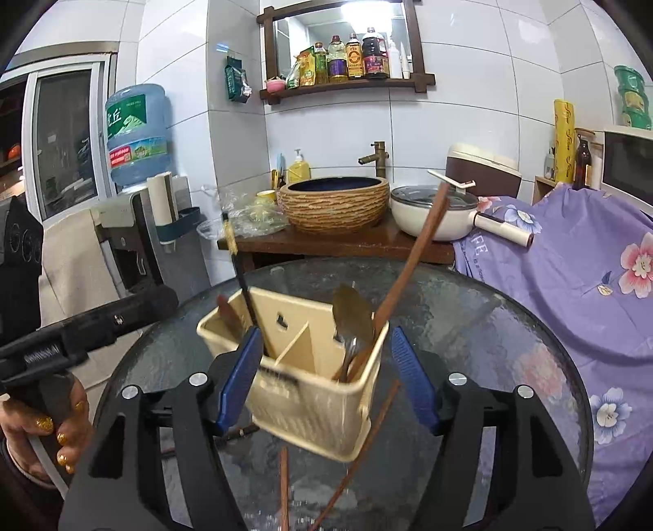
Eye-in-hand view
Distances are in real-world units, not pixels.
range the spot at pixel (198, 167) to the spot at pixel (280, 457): 93.1 cm
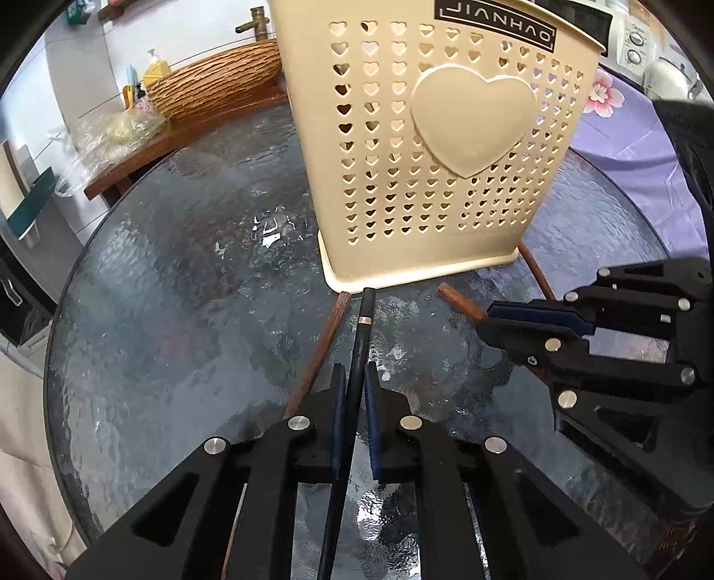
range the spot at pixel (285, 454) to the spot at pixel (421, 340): 9.6 cm
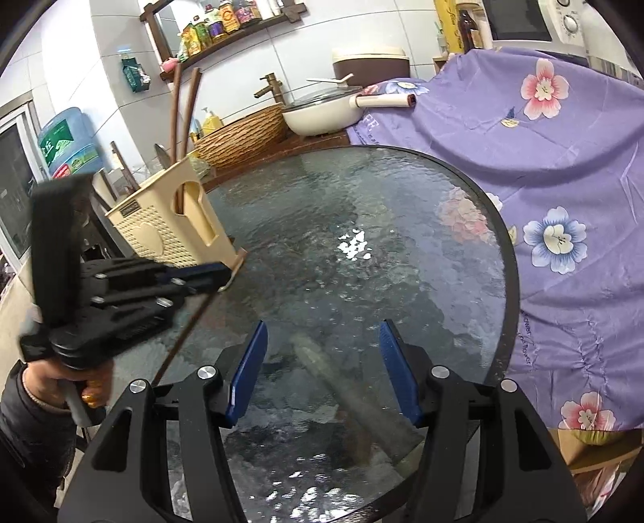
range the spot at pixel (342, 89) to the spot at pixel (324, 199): 51.9 cm
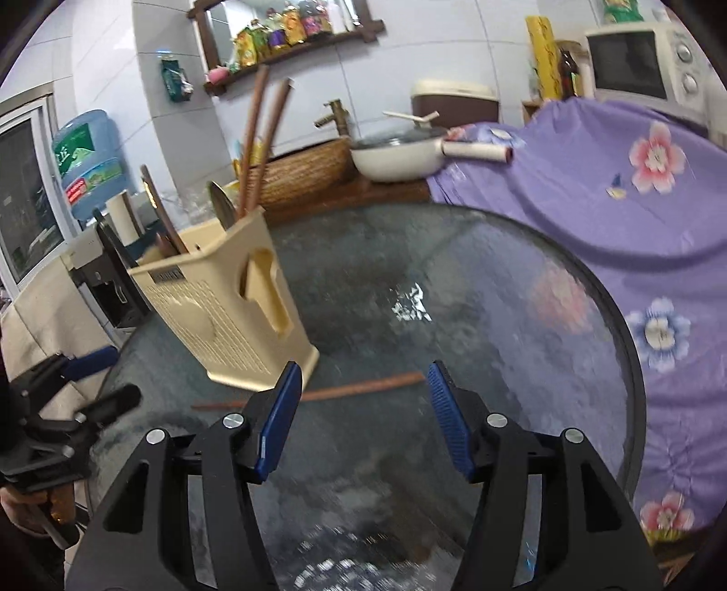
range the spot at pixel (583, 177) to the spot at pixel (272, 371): 69.1 cm
